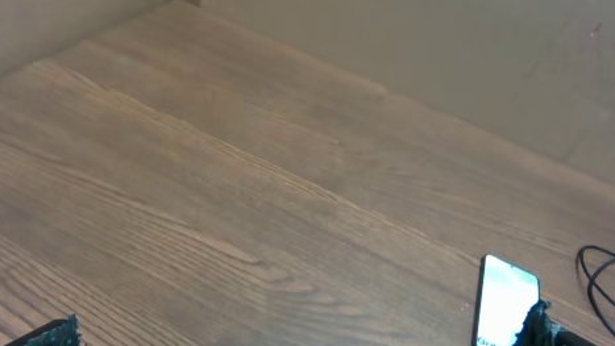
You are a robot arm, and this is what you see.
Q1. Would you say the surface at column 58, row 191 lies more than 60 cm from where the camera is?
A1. no

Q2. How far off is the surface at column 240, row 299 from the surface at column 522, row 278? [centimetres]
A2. 37.4 cm

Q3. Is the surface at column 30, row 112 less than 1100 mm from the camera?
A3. yes

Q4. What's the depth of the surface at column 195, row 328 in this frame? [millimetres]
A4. 404 mm

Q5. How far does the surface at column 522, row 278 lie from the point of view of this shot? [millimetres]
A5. 567 mm

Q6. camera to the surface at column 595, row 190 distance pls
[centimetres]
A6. 80.4 cm

